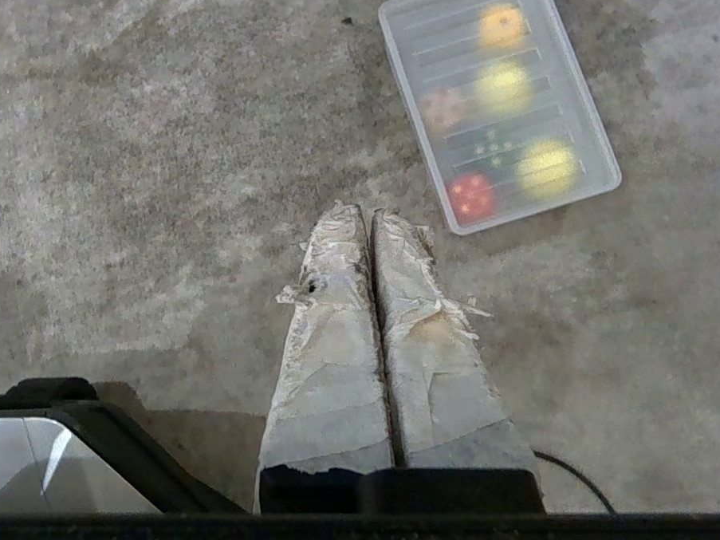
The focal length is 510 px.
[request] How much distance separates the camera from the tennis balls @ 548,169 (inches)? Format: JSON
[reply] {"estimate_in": 21.9}
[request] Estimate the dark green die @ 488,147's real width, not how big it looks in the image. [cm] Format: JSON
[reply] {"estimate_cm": 4.9}
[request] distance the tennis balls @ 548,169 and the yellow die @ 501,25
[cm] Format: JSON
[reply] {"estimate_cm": 17.3}
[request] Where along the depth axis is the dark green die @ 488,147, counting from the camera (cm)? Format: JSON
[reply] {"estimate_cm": 56.6}
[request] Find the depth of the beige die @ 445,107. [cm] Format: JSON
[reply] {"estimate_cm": 57.2}
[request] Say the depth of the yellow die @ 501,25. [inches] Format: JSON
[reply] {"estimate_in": 22.7}
